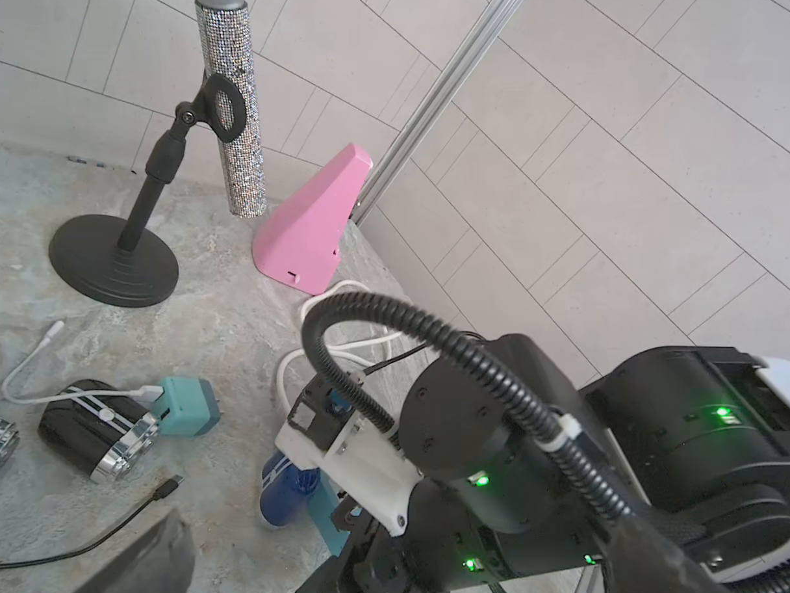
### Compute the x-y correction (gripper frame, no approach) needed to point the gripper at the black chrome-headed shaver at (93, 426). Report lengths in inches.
8.8 in to the left and 5.6 in down

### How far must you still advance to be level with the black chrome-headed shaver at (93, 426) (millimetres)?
177 mm

